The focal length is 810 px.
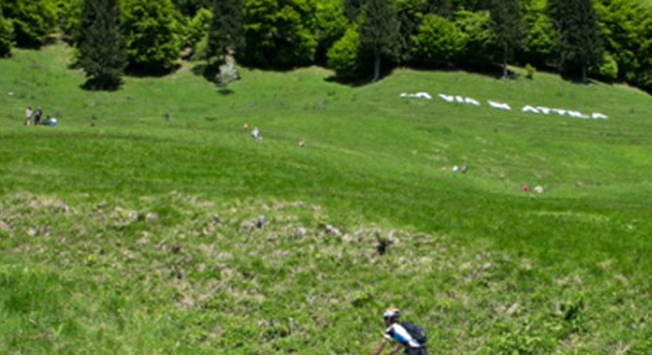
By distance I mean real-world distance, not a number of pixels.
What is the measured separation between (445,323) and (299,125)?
45.6 meters

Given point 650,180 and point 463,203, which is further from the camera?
point 650,180

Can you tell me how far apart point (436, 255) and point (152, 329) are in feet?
47.1

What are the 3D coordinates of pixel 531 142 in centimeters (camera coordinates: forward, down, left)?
(6950, -302, -1783)

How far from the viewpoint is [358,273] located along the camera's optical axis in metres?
26.2

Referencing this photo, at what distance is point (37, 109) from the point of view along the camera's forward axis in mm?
79250

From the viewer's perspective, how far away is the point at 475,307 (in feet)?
77.8

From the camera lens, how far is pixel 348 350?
73.7 ft

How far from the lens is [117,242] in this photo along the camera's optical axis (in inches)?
1100

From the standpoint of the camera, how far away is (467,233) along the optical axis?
28.0 metres

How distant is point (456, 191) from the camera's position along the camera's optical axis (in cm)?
4251

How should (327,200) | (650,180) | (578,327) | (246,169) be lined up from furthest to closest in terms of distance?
(650,180) → (246,169) → (327,200) → (578,327)

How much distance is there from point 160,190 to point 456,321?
14.0m

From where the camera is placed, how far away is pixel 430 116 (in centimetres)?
7919

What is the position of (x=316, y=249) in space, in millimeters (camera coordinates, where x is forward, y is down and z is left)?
(27688, 2454, 283)

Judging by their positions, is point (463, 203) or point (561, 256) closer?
point (561, 256)

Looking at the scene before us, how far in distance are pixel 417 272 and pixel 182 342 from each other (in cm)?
1258

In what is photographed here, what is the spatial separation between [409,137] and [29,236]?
140 ft

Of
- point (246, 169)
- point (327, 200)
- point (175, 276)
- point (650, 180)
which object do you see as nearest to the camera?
point (175, 276)

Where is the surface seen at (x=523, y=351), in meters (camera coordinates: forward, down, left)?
(21.35, 4.69, -5.32)

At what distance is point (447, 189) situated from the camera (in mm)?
43354

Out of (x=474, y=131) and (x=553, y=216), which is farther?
(x=474, y=131)

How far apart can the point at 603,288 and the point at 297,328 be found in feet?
29.6
